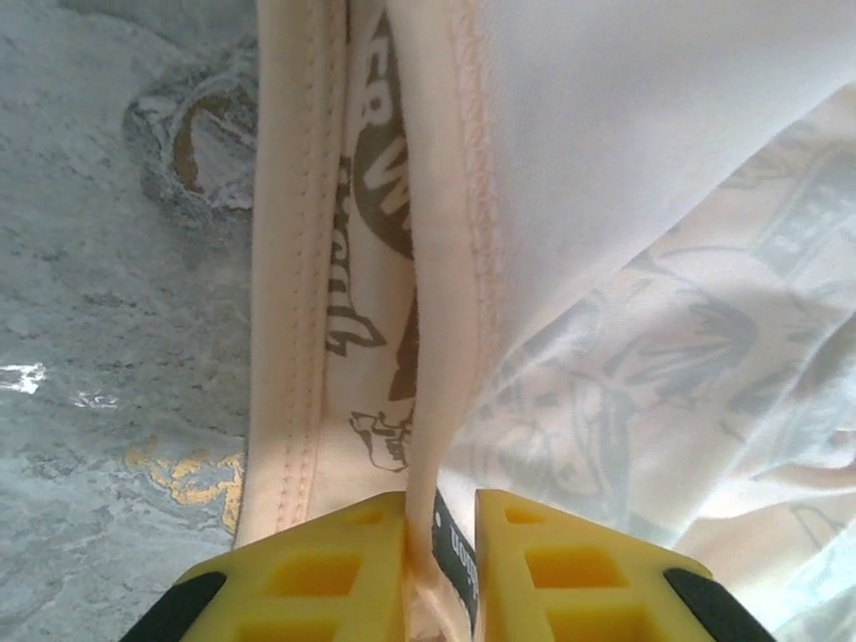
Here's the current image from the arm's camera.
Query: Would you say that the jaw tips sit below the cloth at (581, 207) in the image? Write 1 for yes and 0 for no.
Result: 1.
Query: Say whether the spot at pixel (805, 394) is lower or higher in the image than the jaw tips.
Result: The spot at pixel (805, 394) is higher in the image.
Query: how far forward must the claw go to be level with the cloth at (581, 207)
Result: 32 millimeters in the pointing direction.
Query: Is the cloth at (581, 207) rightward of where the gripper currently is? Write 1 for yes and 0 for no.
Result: 1
